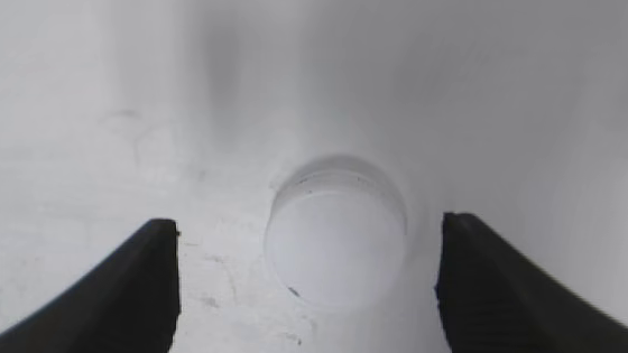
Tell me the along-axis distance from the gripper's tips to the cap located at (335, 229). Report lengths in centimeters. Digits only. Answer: 3.2
